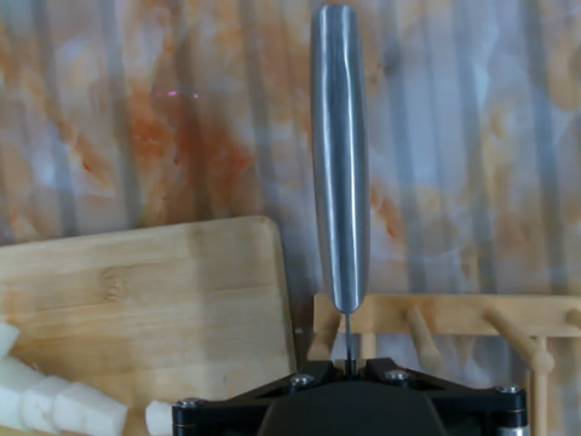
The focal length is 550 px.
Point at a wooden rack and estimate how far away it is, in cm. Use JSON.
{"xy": [525, 319], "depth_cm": 31.0}
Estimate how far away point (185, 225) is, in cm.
30.9
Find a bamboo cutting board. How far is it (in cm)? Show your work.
Pixel: (147, 309)
Endpoints: (14, 347), (287, 314)
Span in pixels = sqrt((287 - 14)^2 + (347 - 314)^2) = 275 px
True span ≈ 15.8 cm
Depth = focal length * true span / span in pixels = 550 * 15.8 / 275 = 31.6 cm
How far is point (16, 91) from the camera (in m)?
0.324
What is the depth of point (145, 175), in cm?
32.4
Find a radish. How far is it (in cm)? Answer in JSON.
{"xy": [90, 413], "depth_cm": 29.5}
